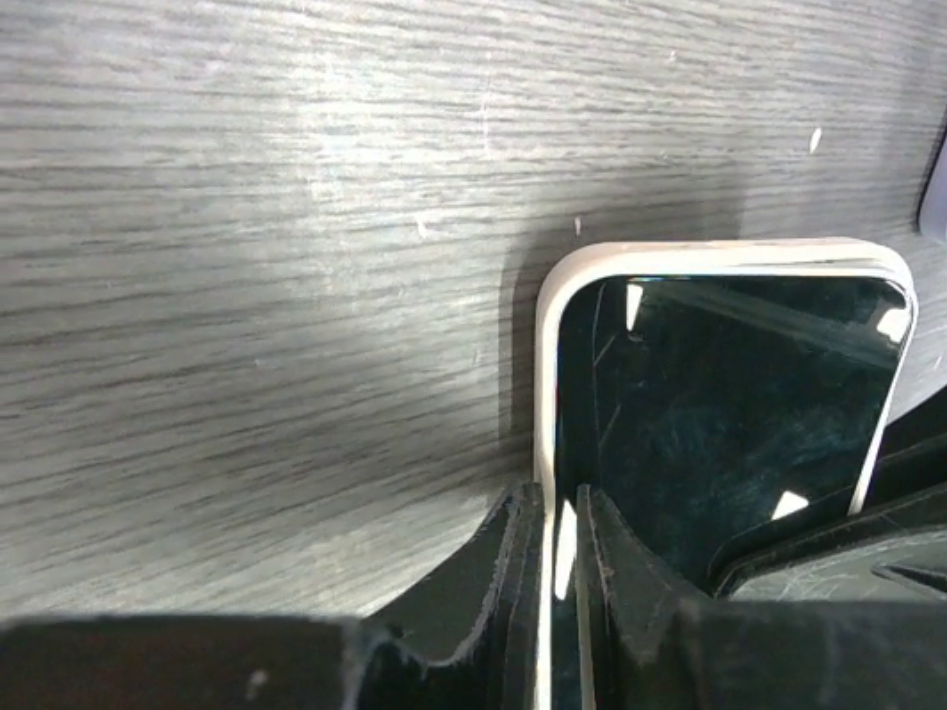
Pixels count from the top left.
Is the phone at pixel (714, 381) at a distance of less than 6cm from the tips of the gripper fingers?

Yes.

